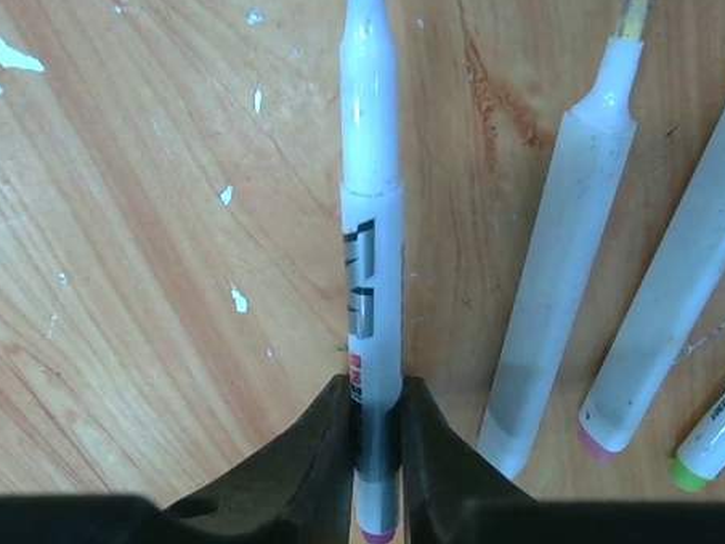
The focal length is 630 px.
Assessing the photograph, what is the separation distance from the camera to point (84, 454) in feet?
0.59

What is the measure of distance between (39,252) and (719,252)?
140mm

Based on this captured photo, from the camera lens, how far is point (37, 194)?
0.440 ft

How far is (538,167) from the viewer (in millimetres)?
116

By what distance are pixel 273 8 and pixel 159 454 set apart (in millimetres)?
125

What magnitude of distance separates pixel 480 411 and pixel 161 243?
0.08m

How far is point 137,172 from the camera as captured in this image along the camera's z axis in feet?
0.42

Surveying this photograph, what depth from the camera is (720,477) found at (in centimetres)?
15.5

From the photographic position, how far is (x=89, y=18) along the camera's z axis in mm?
113

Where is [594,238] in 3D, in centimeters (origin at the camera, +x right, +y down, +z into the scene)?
(4.3, -0.6, 11.3)

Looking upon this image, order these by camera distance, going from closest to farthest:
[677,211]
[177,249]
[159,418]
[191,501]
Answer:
[191,501]
[677,211]
[177,249]
[159,418]

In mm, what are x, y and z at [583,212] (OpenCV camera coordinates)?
(40, -11, 110)

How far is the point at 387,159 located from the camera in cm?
9.2

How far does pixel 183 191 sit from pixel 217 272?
0.76 inches

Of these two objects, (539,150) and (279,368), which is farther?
(279,368)

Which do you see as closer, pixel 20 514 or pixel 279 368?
pixel 20 514

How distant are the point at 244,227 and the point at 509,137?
0.06m

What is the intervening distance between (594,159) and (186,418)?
121 millimetres

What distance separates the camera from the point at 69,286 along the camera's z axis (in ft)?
0.48

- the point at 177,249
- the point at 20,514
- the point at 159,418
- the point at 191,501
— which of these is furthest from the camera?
the point at 159,418

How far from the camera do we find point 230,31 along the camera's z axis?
0.11 meters

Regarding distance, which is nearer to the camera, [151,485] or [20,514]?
[20,514]

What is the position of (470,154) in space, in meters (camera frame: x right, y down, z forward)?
(0.020, -0.022, 0.116)
